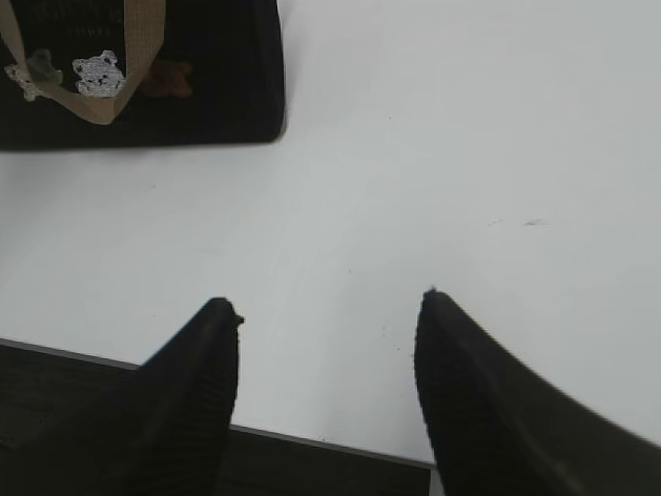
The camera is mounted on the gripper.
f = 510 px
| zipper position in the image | no zipper visible |
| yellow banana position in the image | no yellow banana in view |
| the surface at (576, 371) ↔ the tan strap at (102, 102) distance | 38.0 cm |
